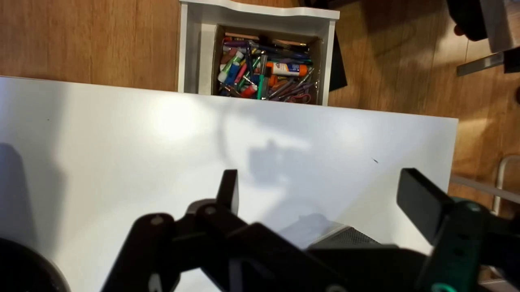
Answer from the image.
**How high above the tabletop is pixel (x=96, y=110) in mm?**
~0 millimetres.

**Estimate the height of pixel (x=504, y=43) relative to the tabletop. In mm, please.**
~38 millimetres.

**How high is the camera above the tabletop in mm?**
~366 millimetres.

